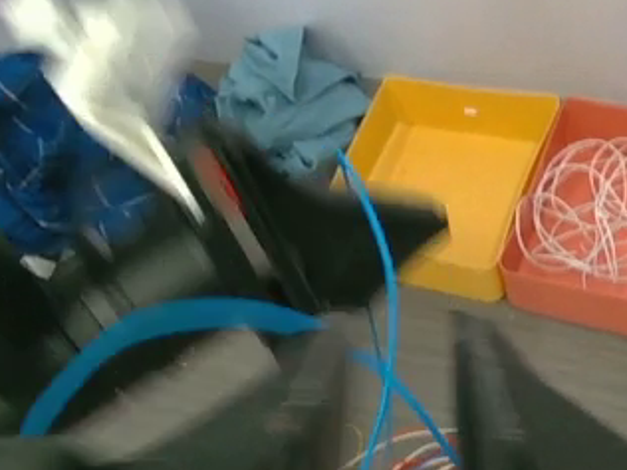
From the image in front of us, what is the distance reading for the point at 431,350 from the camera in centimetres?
66.0

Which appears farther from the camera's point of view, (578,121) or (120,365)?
(578,121)

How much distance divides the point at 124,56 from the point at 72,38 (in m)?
0.02

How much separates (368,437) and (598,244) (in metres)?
0.26

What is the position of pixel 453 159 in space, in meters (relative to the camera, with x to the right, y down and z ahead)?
(0.143, -0.077, 0.780)

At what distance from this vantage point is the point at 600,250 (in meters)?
0.66

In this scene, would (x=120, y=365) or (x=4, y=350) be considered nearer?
(x=4, y=350)

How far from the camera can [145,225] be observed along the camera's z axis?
0.966 feet

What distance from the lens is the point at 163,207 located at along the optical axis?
29.5 centimetres

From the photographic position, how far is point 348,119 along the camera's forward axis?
80.4 centimetres

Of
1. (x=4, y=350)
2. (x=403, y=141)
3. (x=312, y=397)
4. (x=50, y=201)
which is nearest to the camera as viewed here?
(x=312, y=397)

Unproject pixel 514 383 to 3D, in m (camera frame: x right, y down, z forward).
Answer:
(0.027, 0.020, 0.101)

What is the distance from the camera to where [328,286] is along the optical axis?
1.075 feet

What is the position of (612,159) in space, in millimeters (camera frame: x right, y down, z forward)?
(276, -70, 691)

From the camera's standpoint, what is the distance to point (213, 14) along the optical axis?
0.93 m

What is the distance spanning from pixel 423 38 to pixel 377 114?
0.10 meters

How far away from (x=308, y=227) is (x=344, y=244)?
19 mm

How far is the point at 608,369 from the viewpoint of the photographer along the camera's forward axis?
23.52 inches

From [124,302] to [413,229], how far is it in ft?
0.42

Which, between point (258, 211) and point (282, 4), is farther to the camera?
point (282, 4)

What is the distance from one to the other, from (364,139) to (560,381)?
0.31m

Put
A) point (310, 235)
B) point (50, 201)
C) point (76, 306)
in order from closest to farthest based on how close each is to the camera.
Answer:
point (76, 306)
point (310, 235)
point (50, 201)

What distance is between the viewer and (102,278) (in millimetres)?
287
